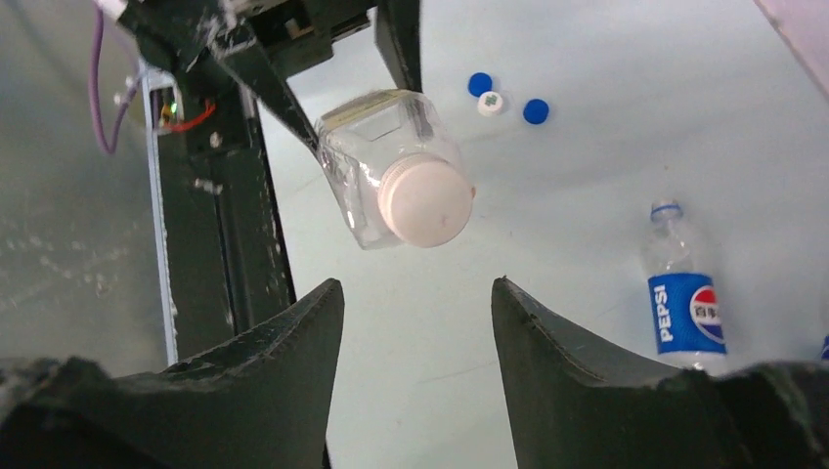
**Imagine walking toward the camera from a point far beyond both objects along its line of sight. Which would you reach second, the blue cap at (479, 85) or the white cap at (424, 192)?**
the white cap

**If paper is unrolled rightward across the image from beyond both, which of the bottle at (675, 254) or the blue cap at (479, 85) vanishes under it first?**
the blue cap

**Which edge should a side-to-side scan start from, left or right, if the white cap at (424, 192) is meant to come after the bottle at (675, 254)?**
right

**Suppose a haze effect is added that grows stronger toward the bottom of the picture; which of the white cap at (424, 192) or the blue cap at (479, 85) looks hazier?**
the white cap

